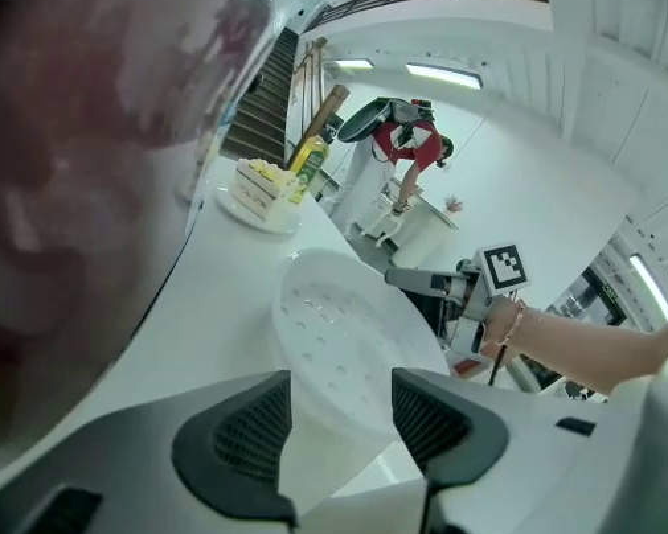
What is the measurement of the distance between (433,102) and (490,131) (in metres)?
1.054

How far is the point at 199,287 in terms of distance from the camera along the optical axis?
0.167m

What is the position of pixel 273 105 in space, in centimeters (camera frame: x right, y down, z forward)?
(-90.5, -237.2, 243.9)

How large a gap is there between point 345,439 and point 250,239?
252 millimetres

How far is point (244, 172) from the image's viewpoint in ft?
0.902

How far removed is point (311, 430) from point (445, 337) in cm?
20.6

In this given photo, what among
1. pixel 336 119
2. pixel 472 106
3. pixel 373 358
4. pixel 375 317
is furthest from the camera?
pixel 472 106

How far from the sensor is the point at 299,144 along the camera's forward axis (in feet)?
7.317

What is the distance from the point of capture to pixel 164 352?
112 millimetres

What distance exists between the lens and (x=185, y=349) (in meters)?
0.124

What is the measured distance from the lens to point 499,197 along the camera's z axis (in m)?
1.685

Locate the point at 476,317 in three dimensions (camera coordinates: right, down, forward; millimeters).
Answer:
(180, 63, 214)

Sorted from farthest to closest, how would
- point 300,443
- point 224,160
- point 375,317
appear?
1. point 224,160
2. point 375,317
3. point 300,443

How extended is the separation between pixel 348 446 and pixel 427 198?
103.15 inches

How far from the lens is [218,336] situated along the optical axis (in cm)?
14.7

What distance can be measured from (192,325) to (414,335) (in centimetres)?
25.0

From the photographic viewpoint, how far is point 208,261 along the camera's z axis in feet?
0.637

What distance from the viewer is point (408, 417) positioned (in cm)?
7.2

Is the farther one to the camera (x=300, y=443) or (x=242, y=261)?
(x=242, y=261)

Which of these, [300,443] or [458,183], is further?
[458,183]

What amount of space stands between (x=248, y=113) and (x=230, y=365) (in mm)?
3050

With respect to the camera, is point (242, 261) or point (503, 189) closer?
point (242, 261)

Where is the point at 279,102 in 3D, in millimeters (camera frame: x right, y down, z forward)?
(-843, -2509, 2535)
